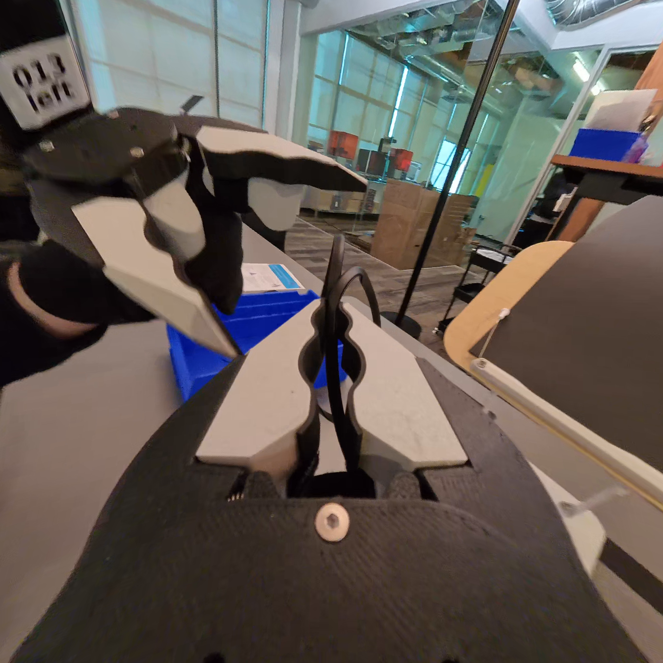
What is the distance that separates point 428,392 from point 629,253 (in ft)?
1.550

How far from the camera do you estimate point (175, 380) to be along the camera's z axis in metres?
0.473

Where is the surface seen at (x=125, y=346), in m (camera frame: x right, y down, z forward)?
(-0.386, 0.029, 0.520)

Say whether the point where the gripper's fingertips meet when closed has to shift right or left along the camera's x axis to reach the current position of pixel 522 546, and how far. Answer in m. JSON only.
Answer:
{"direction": "right", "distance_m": 0.034}

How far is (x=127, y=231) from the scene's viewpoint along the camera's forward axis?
4.74 inches

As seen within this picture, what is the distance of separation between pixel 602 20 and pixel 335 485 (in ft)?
15.020

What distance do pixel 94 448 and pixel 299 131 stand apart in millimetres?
5438

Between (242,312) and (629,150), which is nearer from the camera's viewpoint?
(242,312)

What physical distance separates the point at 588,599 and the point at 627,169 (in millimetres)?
1642

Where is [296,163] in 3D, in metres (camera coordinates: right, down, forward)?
(-0.020, -0.097, 0.161)

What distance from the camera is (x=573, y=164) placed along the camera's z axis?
118.9 centimetres

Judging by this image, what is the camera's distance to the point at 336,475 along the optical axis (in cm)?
37.7

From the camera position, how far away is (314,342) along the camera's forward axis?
10.3cm

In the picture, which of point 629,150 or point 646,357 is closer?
point 646,357

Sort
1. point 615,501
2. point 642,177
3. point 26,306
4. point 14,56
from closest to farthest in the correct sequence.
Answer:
point 14,56, point 26,306, point 615,501, point 642,177

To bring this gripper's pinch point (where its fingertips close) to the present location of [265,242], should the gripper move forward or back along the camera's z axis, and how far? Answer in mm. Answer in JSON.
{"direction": "forward", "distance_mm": 1114}

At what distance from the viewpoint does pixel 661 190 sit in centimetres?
110.2

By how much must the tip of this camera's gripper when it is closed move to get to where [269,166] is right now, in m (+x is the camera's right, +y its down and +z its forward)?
(-0.038, -0.083, 0.012)

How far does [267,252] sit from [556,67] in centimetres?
443.2

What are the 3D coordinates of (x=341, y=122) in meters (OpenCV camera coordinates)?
(0.179, -3.684, 4.900)

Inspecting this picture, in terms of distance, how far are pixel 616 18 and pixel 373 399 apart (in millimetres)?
4554

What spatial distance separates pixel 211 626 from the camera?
39 mm

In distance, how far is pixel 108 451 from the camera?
0.352 m

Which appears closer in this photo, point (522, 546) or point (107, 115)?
point (522, 546)

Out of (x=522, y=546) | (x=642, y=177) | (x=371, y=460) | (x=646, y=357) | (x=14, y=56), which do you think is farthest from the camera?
(x=642, y=177)

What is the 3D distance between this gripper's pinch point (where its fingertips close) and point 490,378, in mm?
282

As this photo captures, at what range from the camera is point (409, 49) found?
4.275 meters
